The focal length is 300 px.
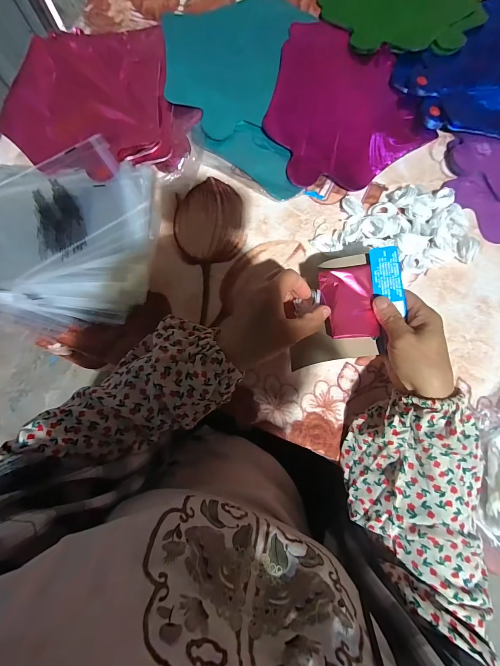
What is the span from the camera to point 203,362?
0.942 ft

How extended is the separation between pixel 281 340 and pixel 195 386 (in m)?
0.094

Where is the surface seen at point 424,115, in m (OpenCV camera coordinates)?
(0.245, -0.306, 0.423)

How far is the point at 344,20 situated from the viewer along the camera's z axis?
45.7 centimetres

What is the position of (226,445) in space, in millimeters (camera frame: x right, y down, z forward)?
(-38, 183, 490)

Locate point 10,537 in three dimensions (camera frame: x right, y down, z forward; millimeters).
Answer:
(-158, 135, 198)

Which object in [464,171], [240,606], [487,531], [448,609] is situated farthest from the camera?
[464,171]

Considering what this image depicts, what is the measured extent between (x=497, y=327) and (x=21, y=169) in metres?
0.637

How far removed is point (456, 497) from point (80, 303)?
0.454 meters

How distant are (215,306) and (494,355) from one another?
13.94 inches

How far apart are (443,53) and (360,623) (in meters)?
0.692

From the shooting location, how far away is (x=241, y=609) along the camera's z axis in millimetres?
222

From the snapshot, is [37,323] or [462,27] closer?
[37,323]

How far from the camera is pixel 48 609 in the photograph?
0.545 feet

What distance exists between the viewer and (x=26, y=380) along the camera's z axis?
45.94 inches

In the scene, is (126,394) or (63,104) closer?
(126,394)

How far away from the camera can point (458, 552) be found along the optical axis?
286 millimetres

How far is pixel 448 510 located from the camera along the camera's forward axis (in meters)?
0.282

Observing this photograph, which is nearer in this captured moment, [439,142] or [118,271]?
[118,271]

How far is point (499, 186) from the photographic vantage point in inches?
16.13

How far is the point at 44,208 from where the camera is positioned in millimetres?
372

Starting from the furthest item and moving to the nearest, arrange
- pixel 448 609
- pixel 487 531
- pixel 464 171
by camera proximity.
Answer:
pixel 464 171, pixel 487 531, pixel 448 609

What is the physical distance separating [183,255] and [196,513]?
0.295 metres
